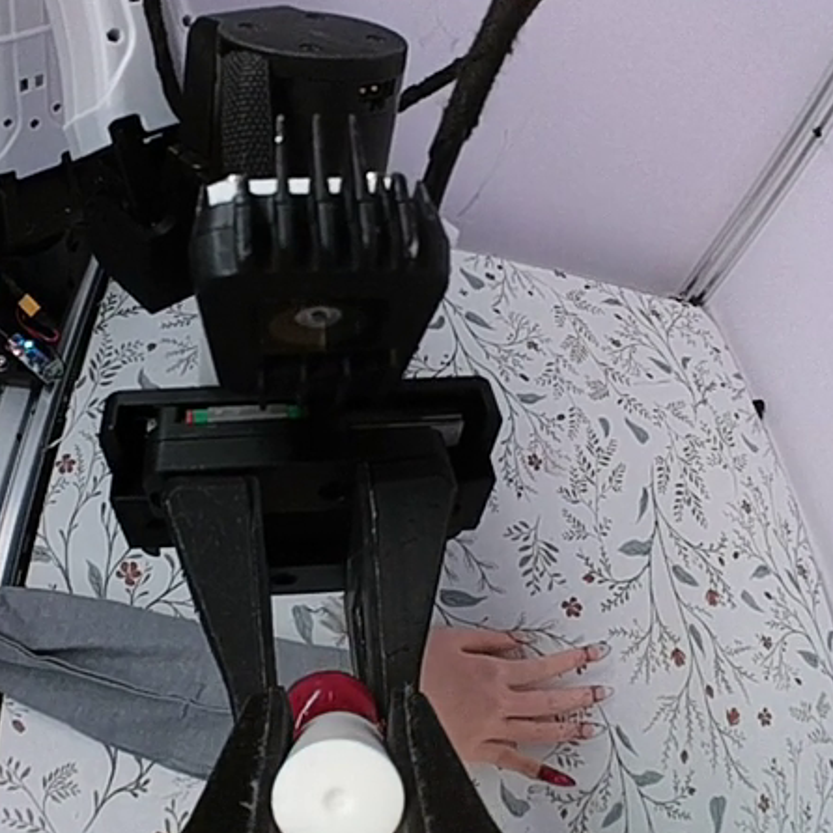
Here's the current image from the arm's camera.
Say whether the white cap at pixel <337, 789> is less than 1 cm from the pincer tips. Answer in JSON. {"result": false}
